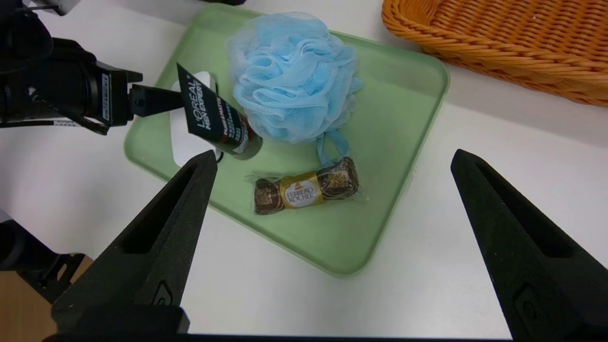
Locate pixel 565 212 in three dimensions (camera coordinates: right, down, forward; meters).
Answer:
(0.245, 0.037, 0.288)

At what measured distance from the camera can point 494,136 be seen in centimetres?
32.3

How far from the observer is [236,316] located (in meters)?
0.35

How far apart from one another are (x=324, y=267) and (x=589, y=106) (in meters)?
0.32

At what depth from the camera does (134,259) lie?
7.0 centimetres

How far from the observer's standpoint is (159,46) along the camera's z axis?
1.616 ft

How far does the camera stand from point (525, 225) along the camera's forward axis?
3.35 inches

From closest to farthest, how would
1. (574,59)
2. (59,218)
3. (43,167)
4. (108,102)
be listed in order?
(574,59), (108,102), (59,218), (43,167)

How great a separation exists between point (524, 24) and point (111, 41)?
61.1 centimetres

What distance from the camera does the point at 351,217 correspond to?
33.9cm

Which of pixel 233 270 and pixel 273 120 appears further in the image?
pixel 233 270

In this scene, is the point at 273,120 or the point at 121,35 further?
the point at 121,35

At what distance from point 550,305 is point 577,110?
1.113ft

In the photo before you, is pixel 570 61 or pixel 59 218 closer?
pixel 570 61

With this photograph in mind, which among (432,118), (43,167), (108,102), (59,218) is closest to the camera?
(108,102)

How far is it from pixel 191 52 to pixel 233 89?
21.1 cm

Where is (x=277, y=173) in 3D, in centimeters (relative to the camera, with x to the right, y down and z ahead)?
(-3.6, 0.1, 37.6)

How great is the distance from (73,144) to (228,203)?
30.8cm

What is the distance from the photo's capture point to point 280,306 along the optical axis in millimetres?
338

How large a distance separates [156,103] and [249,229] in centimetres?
16.8

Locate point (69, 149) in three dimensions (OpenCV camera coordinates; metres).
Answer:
(-0.380, -0.037, 0.490)

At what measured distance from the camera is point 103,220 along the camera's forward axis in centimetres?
43.6

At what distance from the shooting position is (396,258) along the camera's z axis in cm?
31.8
